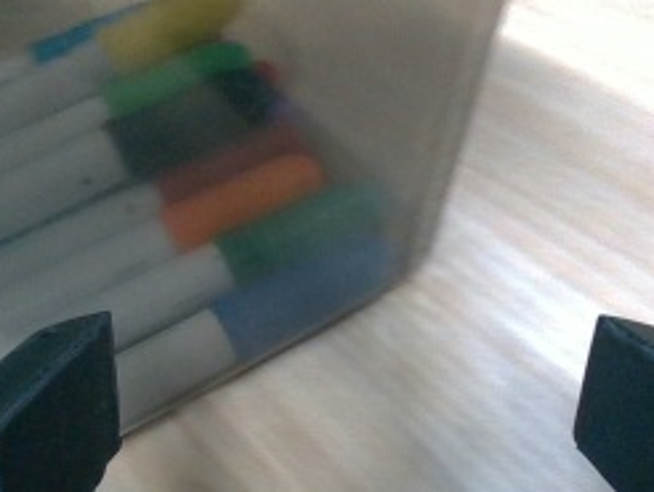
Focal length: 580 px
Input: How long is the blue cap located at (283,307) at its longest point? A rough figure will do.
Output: 5 centimetres
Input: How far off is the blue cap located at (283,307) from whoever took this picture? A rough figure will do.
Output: 15 centimetres
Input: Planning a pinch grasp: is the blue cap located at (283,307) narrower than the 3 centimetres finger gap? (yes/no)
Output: yes
